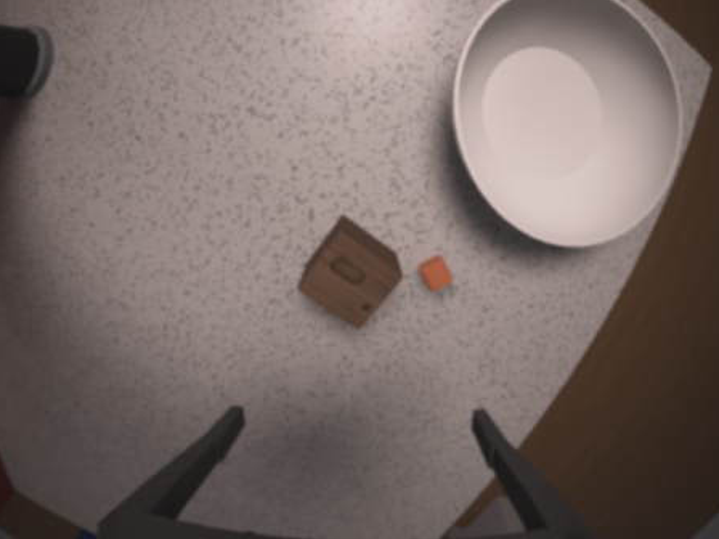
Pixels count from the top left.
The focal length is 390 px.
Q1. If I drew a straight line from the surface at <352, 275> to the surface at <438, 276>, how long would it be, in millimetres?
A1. Roughly 89 millimeters.

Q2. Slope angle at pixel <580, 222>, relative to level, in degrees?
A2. Roughly 66°.

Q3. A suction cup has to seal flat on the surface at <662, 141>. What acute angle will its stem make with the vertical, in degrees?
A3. Roughly 76°.

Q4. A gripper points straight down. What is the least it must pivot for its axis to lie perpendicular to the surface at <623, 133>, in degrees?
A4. Roughly 48°.

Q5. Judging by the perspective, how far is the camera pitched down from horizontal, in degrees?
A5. Roughly 69°.

